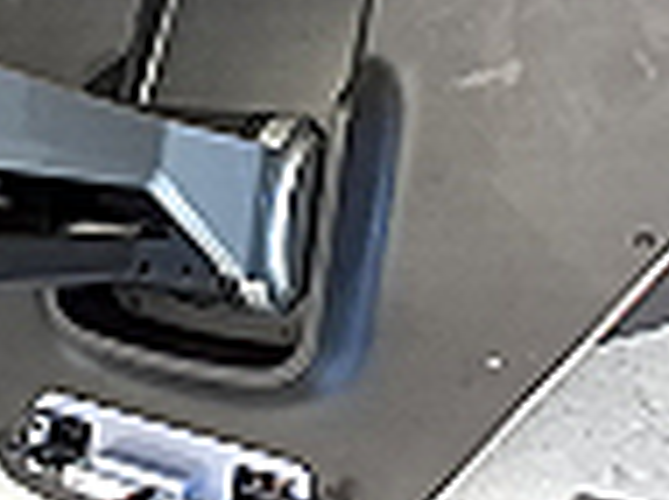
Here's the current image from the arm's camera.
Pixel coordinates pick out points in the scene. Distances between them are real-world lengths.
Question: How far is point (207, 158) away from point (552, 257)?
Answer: 20.8 cm

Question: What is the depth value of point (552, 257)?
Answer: 38.2 cm

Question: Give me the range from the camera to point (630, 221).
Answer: 37.5 cm

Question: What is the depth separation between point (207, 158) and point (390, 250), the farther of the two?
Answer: 9.4 cm

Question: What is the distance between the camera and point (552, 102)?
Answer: 39.3 cm

